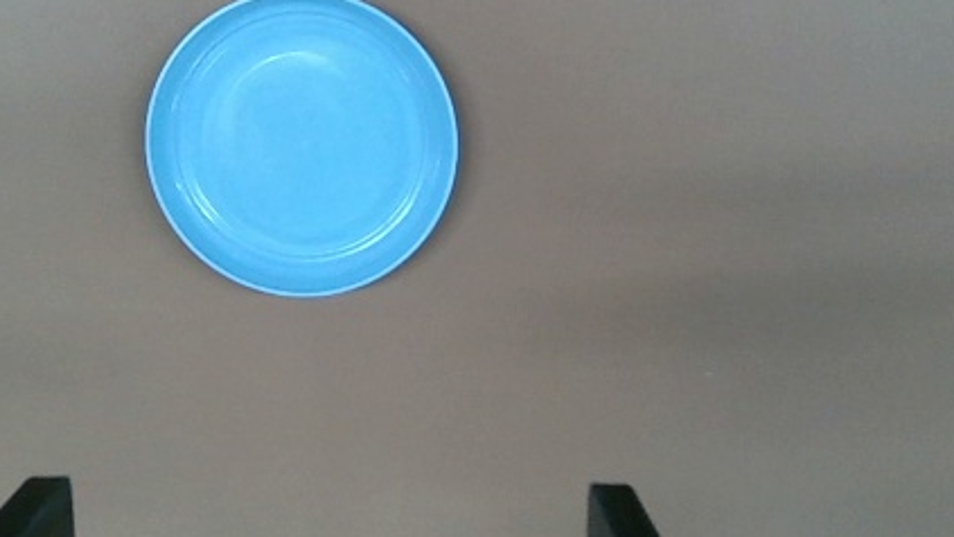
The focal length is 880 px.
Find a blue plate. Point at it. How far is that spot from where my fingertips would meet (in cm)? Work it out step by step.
Where the fingertips would meet: pixel (338, 499), depth ≈ 16.4 cm
Blue plate: pixel (303, 145), depth ≈ 57.9 cm
Forward = object depth − fingertip depth = 57.9 − 16.4 = 41.5 cm
Right of the fingertips ≈ -5.0 cm
Down from the fingertips ≈ -8.4 cm
Distance = √(forward² + right² + down²) = √(41.5² + (-5.0)² + (-8.4)²) = 42.6 cm
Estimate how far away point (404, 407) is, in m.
0.616
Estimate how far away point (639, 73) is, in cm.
57.0
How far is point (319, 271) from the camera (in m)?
0.586
